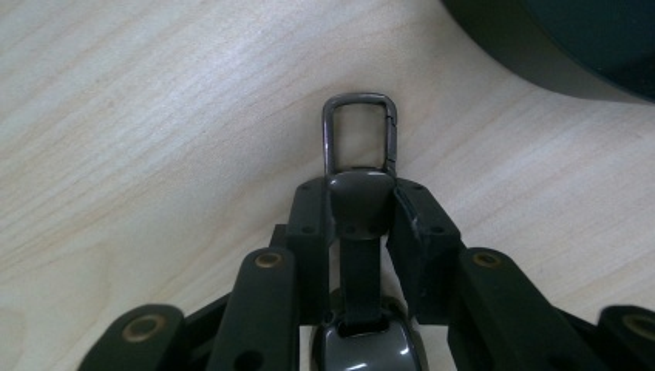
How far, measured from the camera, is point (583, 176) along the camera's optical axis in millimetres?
111

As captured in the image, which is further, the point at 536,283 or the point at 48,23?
the point at 536,283

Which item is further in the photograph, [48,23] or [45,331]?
[45,331]

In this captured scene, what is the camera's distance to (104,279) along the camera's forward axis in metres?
0.114

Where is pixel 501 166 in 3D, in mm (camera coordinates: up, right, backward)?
(6, 56, -108)

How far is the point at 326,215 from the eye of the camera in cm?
8.0

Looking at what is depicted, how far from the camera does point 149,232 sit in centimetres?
10.9

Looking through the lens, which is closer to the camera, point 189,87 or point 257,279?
point 257,279

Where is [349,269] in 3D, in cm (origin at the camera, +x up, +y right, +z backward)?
(-2.3, 0.6, -9.1)

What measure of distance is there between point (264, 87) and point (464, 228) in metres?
0.080

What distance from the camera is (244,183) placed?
10.5cm

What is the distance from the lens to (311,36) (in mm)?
92

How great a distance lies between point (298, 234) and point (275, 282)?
11mm

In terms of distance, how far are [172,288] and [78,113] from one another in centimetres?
6.3

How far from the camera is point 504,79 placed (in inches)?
3.89

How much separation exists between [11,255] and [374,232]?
11.9 centimetres

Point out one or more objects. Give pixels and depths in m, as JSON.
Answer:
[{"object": "dark key fob", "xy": [359, 192], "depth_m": 0.086}, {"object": "table", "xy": [156, 116], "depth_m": 0.097}]

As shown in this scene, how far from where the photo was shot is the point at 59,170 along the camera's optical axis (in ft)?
0.332
